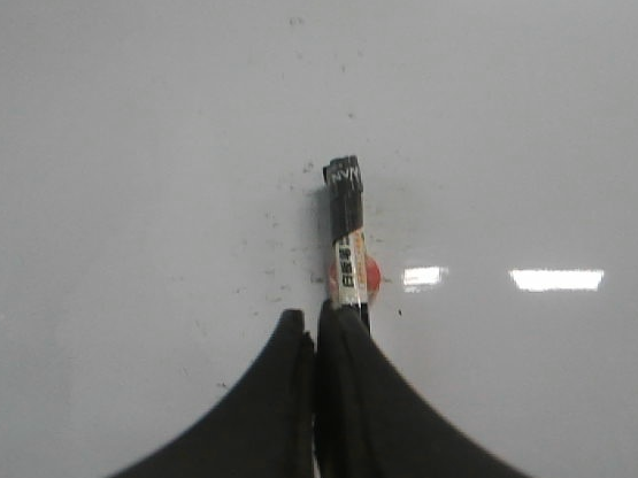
Relative to the camera, the point at (510, 340) sits at a depth of 12.6 inches.
From the viewpoint of this photo, the white label at (351, 269) is 11.9 inches away.
Seen from the camera, the point at (62, 33) lies at a depth of 14.1 inches.
The camera sees the point at (20, 141) at a depth of 13.8 inches.
Relative to the camera, the point at (510, 376) sits at a depth of 12.6 inches.
The 3D distance between the white label at (351, 269) and the point at (160, 141) comes to 5.7 inches.
Seen from the camera, the point at (355, 1) lies at a depth of 13.6 inches.
Looking through the camera, the point at (91, 56) is about 14.0 inches away.
